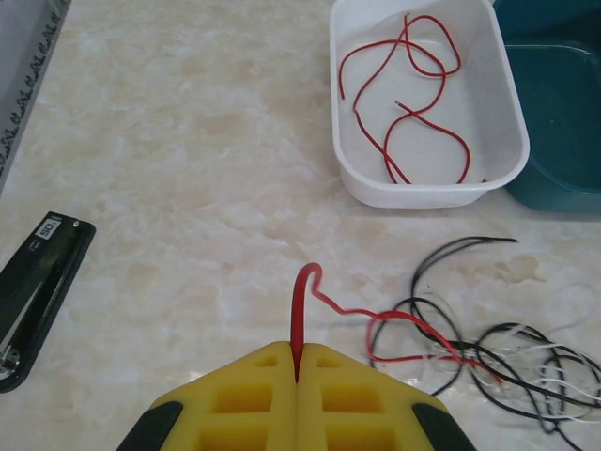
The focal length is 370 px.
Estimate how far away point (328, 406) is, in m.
0.072
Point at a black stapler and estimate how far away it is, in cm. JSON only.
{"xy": [38, 296], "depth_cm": 31.2}
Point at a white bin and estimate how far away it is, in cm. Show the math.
Location: (427, 193)
Edges: (331, 104), (519, 104)
Span in pixels = 519 - 331 = 188 px
True span: about 16.4 cm
Distance = focal length * true span / span in pixels = 370 * 16.4 / 188 = 32.3 cm
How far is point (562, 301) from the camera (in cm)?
32.5
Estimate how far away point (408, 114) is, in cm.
39.0
